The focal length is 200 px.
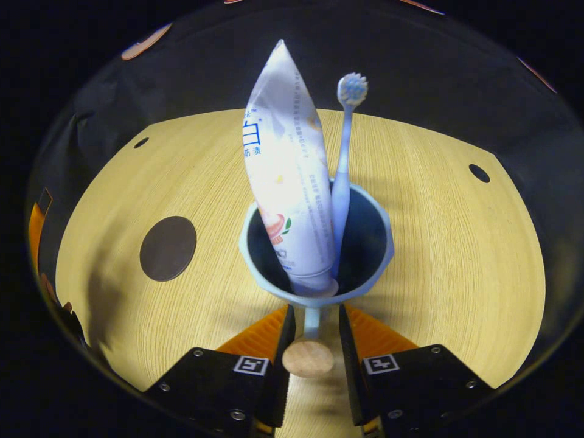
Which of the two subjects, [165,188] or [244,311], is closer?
[244,311]

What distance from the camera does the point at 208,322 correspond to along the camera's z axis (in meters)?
0.167

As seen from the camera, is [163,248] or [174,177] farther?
[174,177]

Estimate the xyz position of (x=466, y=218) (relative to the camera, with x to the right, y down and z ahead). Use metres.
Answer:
(0.254, -0.004, 0.202)

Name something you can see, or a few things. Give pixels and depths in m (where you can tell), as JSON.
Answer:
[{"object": "dark round coaster", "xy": [168, 247], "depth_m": 0.221}, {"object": "cup", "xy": [365, 250]}, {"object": "wooden desktop", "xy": [439, 244], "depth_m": 0.189}, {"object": "toothpaste", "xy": [288, 182]}, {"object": "toothbrush", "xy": [344, 164]}]

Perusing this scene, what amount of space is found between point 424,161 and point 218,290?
38.3 centimetres

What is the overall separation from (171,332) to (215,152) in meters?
0.330

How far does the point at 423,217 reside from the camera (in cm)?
21.3

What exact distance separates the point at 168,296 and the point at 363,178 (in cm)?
31.4

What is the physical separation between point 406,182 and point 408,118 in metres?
0.267

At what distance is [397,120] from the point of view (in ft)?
1.229

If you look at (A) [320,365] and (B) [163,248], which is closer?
(A) [320,365]

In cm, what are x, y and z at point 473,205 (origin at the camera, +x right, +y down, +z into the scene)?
(29.0, -2.9, 21.2)

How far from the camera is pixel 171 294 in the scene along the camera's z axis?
0.186 m

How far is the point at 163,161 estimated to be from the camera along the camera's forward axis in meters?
0.342

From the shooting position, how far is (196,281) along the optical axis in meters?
0.195

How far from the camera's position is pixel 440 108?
0.901 feet

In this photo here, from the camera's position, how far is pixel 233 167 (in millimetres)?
293
